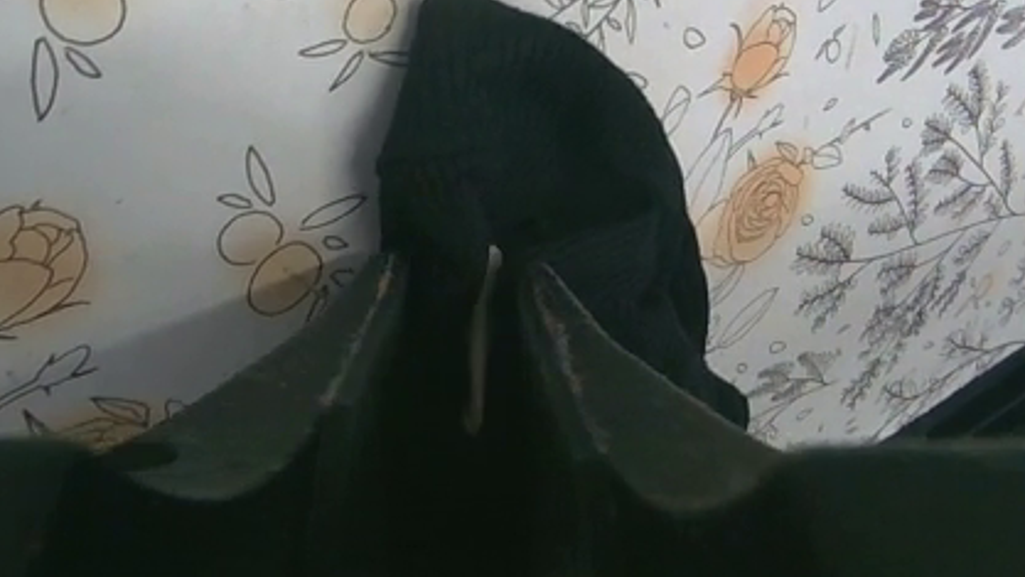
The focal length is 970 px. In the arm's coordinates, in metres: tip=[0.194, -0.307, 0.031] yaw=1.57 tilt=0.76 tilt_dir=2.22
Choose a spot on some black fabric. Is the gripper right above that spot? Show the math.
Black fabric: at (527, 151)
Where the gripper would land: (458, 282)
Gap right in the image: about 0.016 m
Gap up in the image: about 0.018 m
Image right, in the arm's axes = (cos(yaw), sin(yaw)) = (cos(1.57), sin(1.57)) = (0.001, 1.000)
Image up, in the arm's axes = (-sin(yaw), cos(yaw)) = (-1.000, 0.001)
Move = gap right * image right + gap up * image up = 0.016 * (0.001, 1.000) + 0.018 * (-1.000, 0.001) = (-0.018, 0.016) m
Goal = tip + move = (0.194, -0.307) + (-0.018, 0.016) = (0.176, -0.291) m
Distance to move = sqrt((-0.018)^2 + 0.016^2) = 0.024 m
Lined up (within 0.02 m)? 0.024 >= 0.02, so no
